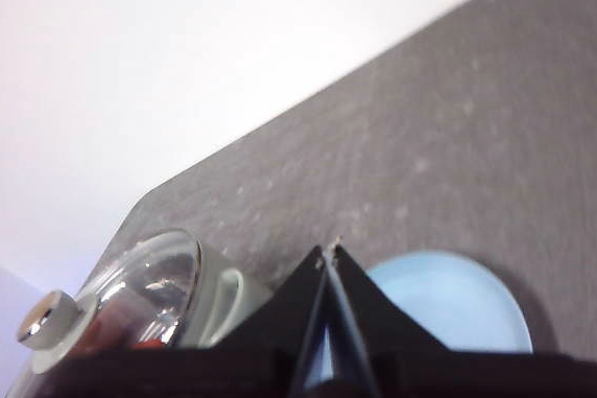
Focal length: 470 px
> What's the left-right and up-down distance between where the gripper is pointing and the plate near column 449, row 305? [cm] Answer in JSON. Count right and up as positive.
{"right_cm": 9.5, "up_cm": -16.2}
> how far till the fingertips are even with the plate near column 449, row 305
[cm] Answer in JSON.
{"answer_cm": 18.9}
